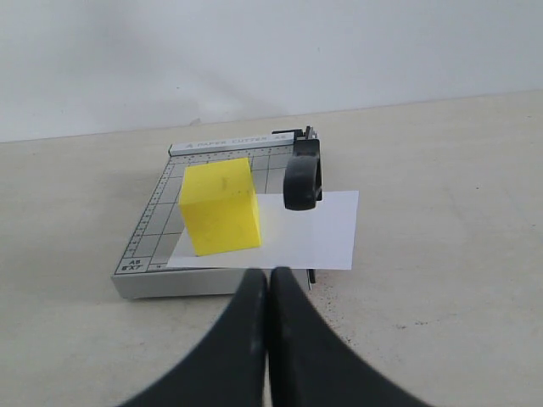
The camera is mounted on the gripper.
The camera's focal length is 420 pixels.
What's the distance from my viewpoint to pixel [294, 251]?
36.5 cm.

Find the depth of pixel [26, 257].
47.9 cm.

Report the depth value at pixel [405, 263].
38.5 cm.

Straight-line distance, pixel [209, 233] to pixel [26, 257]?
25.5 cm.

Distance from pixel [405, 263] to pixel [294, 251]?
10.5 cm.

Give me the range from the camera to pixel [209, 233].
36.3 cm.

